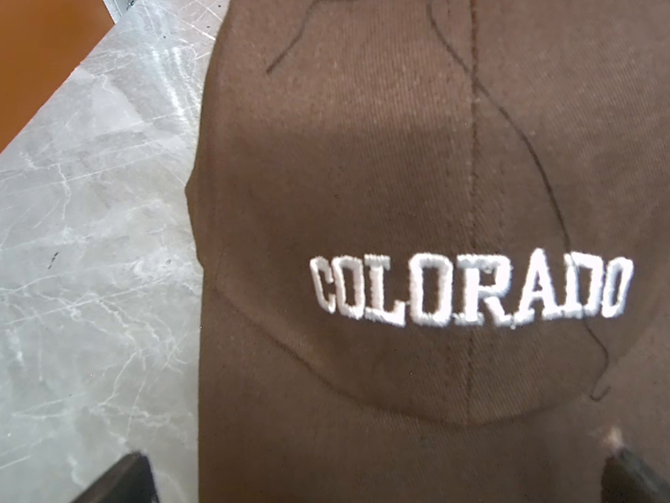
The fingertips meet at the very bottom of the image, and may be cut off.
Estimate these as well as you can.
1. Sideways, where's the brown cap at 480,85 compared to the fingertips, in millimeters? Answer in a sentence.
The off-center distance of the brown cap at 480,85 from the gripper centerline is 18 millimeters to the right.
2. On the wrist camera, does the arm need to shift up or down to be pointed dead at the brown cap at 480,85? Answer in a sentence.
In the wrist camera frame, the gripper points at the brown cap at 480,85 by going up.
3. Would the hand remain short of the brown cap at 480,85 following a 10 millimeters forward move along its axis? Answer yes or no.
yes
